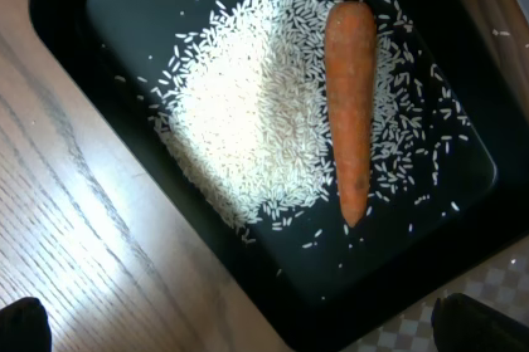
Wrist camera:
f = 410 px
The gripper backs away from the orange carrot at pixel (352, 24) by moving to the left.
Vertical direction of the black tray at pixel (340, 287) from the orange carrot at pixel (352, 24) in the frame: down
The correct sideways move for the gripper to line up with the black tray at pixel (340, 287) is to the right.
